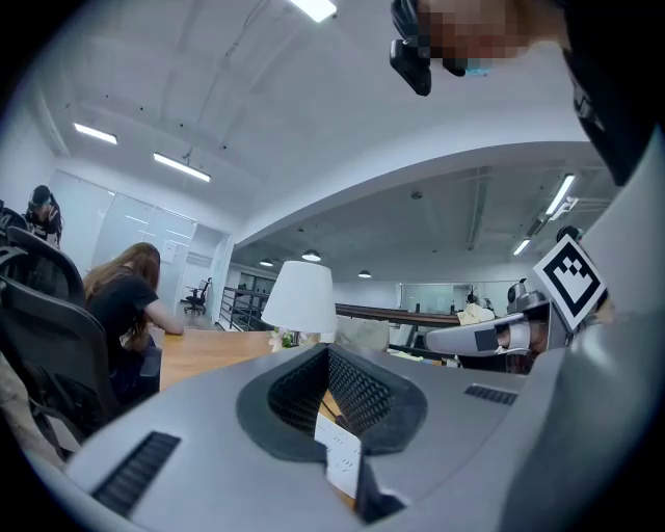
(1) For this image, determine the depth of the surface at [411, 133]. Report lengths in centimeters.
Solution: 115.8
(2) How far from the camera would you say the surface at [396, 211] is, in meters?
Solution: 3.510
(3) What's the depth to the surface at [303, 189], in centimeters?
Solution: 209.6
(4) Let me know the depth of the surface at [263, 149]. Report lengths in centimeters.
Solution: 255.6
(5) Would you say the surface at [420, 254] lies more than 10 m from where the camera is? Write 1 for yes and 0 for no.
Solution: 0
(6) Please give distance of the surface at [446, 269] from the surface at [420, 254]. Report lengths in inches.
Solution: 41.4
